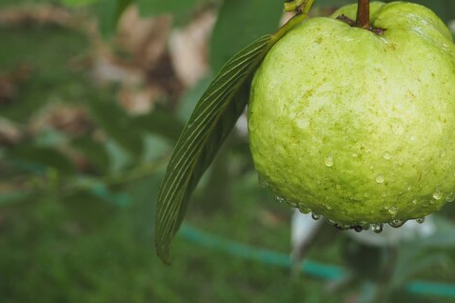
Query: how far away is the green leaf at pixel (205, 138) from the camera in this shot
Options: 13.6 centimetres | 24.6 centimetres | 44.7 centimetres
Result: 44.7 centimetres
